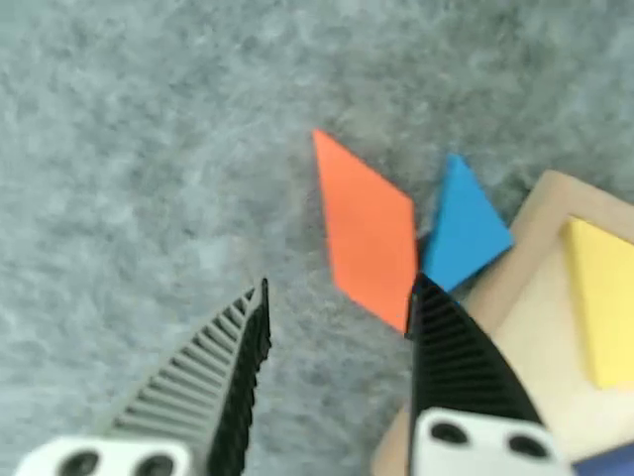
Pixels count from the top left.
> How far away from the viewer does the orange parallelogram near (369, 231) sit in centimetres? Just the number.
13.5
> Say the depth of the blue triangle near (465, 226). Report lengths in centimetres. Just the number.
13.5
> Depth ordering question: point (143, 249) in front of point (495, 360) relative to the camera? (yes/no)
no
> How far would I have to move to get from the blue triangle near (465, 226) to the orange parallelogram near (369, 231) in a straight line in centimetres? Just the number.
2.9
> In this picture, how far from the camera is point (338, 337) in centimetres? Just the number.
15.4
